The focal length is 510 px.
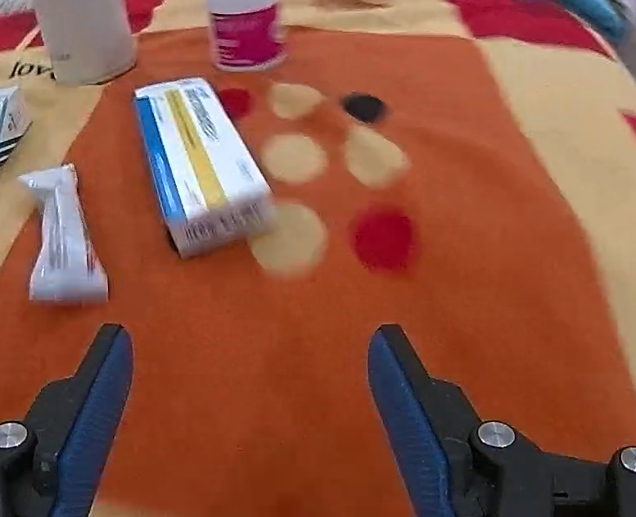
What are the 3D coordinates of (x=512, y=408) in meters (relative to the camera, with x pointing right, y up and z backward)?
(0.063, -0.048, -0.148)

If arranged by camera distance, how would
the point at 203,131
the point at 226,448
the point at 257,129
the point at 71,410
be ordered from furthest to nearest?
the point at 257,129, the point at 203,131, the point at 226,448, the point at 71,410

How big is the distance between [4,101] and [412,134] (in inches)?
9.40

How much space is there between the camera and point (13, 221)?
0.715 feet

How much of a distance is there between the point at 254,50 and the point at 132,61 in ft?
0.322

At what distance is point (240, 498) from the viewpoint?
0.135 meters

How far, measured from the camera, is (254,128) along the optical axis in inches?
10.39

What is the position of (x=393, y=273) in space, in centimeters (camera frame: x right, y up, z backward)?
(2.9, -0.6, -19.0)

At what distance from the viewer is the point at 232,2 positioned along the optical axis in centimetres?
28.1

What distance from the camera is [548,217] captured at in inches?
8.05

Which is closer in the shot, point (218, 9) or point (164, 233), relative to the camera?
point (164, 233)

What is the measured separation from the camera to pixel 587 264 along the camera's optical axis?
0.186m

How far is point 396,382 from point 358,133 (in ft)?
0.577

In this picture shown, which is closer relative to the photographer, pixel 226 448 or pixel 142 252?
pixel 226 448

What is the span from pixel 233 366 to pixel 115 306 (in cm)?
5.5

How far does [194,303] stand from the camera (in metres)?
0.184

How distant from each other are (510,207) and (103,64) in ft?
0.905

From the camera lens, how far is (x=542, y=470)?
7.2cm

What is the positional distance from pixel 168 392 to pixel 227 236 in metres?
0.070

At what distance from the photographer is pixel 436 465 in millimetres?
77

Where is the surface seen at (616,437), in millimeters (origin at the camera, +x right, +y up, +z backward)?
(98, -59, -135)

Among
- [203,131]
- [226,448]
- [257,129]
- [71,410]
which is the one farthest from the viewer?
[257,129]
